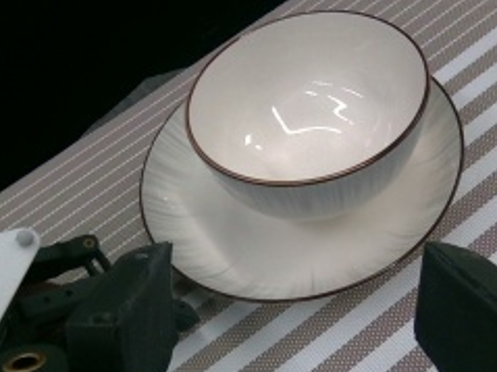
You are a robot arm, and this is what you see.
the white bowl seen at (306, 98) z-depth = 25.0 cm
the white bowl seen at (306, 98) aperture needed = 11.3 cm
the plate seen at (254, 256) depth (from camera) = 25.4 cm
